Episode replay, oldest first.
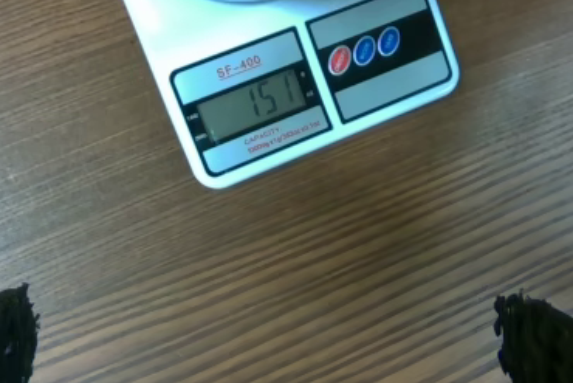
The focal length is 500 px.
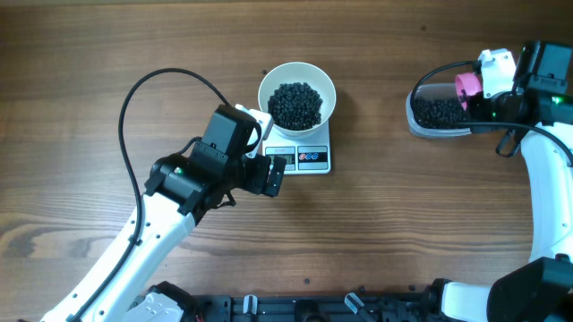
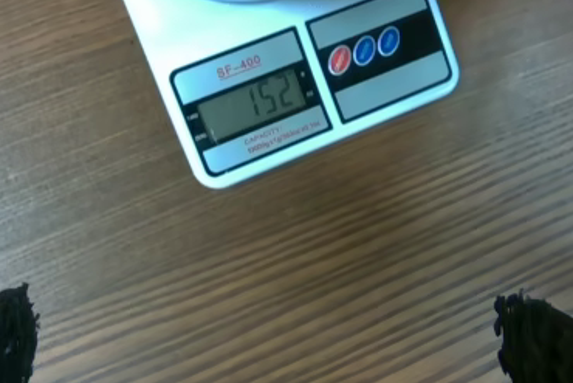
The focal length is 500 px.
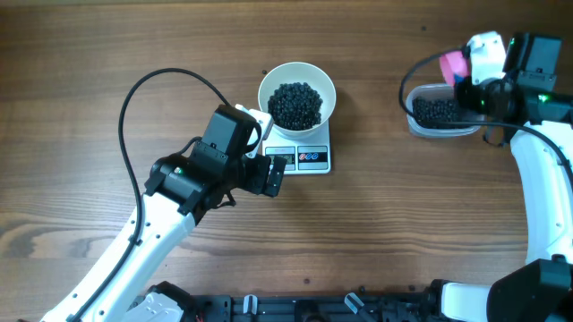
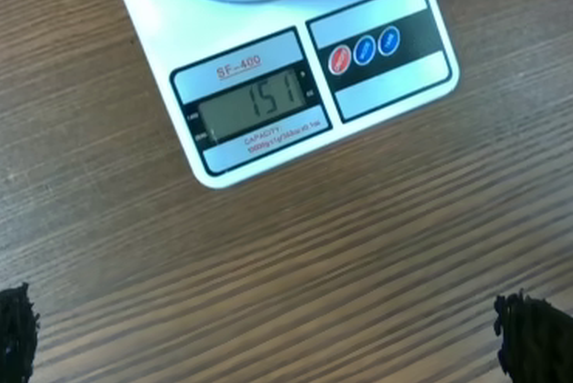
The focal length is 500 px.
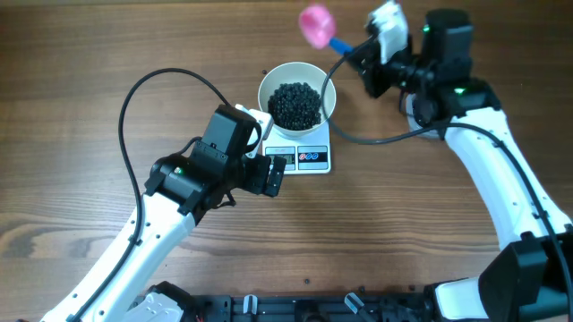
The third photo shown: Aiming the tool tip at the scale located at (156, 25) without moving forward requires 60 millimeters to the left and 16 millimeters up.
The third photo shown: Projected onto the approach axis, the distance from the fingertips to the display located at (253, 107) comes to 162 millimeters.
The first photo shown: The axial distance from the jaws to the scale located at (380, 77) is 180 millimeters.
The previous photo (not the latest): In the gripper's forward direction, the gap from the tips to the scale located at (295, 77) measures 172 millimeters.
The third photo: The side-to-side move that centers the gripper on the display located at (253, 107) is 13 millimeters to the left.
